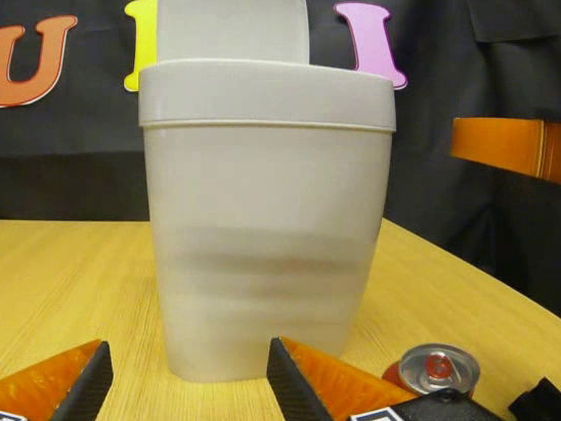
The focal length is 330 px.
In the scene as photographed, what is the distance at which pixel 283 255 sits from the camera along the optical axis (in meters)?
0.223

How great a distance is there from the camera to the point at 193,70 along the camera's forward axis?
0.164m

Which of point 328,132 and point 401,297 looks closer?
point 328,132

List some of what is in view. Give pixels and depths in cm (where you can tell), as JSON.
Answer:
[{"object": "pop can", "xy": [438, 370]}, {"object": "bin", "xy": [266, 223], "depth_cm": 21.0}, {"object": "lid", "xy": [231, 19], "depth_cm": 32.0}]

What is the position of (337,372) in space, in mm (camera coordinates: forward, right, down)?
(118, 27, 73)

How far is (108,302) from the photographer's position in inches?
13.96

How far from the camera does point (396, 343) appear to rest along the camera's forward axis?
32.6 cm

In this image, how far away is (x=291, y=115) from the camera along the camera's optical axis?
0.189 metres

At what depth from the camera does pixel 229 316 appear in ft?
0.755

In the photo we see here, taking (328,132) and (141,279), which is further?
(141,279)

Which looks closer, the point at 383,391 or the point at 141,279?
the point at 383,391

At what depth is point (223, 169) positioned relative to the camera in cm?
18.9

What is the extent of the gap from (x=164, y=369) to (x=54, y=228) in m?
0.498

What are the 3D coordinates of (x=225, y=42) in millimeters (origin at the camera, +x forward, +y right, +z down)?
(329, -51, -220)

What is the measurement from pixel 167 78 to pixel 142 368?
0.917ft

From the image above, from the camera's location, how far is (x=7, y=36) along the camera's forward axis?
50.4 cm

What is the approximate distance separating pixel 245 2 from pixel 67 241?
21.67 inches

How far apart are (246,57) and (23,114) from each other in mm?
599
